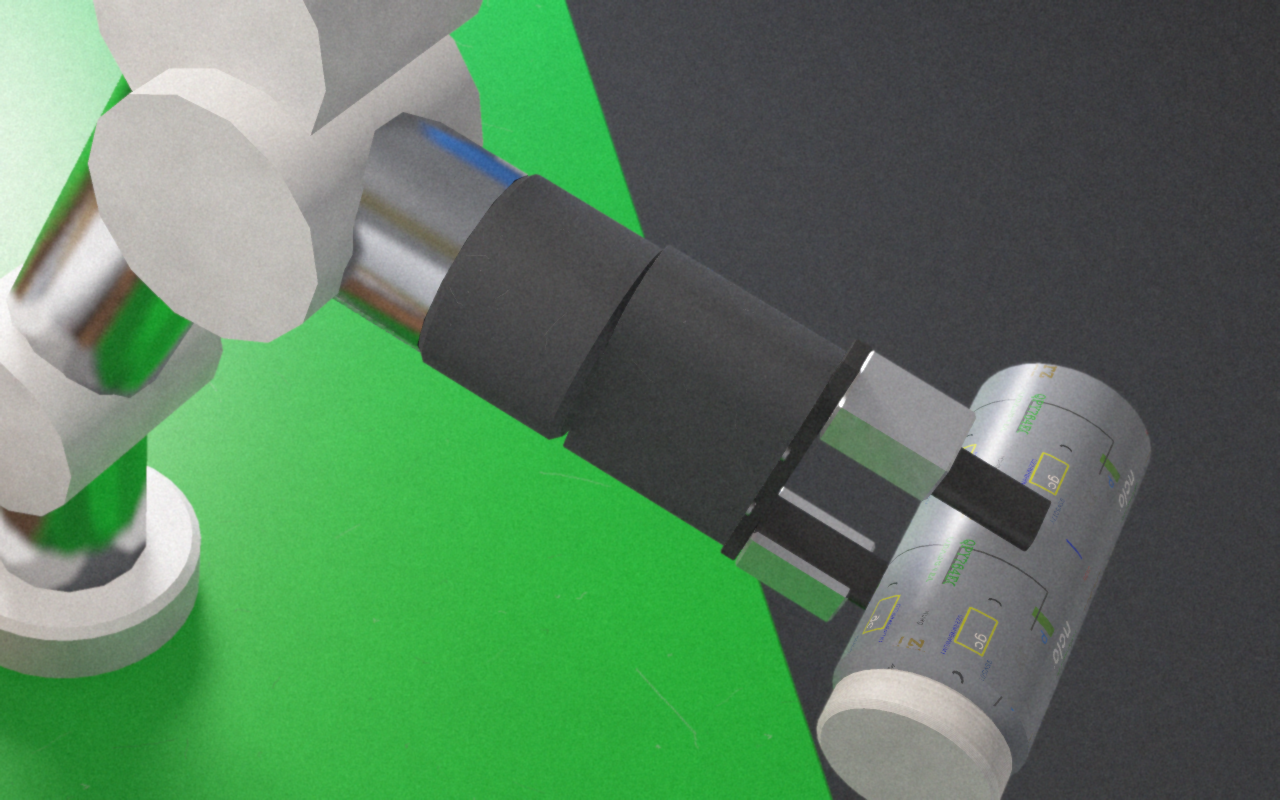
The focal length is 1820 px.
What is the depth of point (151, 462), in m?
0.912
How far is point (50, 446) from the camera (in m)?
0.704
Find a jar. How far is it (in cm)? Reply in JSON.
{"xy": [986, 601], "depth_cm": 53.1}
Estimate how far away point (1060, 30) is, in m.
2.806
